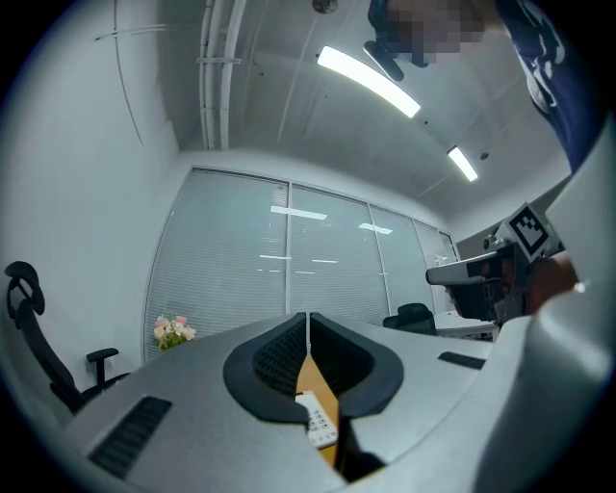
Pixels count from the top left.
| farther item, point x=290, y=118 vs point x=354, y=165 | point x=354, y=165 |
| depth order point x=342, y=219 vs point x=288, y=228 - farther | point x=342, y=219 |
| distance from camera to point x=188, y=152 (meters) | 1.27 |
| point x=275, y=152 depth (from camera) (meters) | 1.73 |
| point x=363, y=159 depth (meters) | 2.43 |
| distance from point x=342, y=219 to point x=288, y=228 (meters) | 0.66 |
